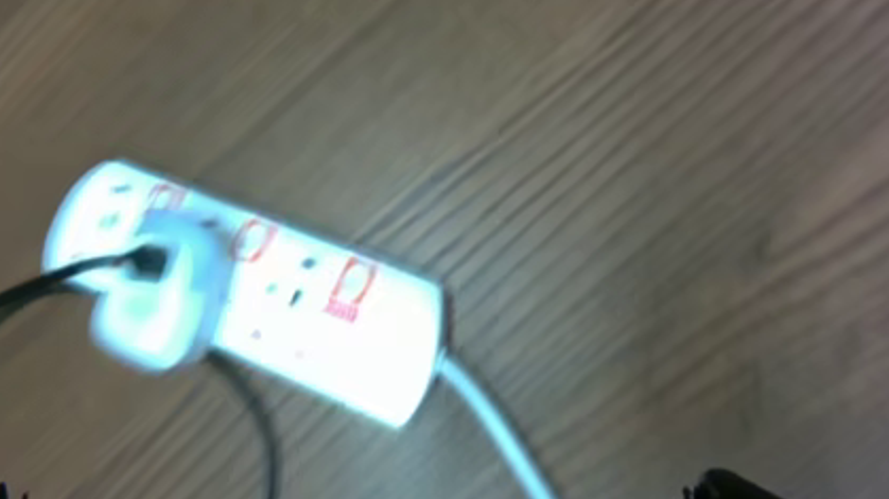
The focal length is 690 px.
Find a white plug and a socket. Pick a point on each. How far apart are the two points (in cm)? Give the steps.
White plug: at (158, 313), depth ≈ 30.3 cm
Socket: at (332, 317), depth ≈ 31.3 cm
Offset across the image ≈ 7.6 cm
Depth offset = 31.3 − 30.3 = 1.0 cm
Straight-line distance = √(offset across the image² + depth offset²) = √(7.6² + 1.0²) = 7.7 cm
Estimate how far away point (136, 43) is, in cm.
38.9
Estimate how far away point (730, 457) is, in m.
0.29
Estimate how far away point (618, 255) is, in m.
0.31
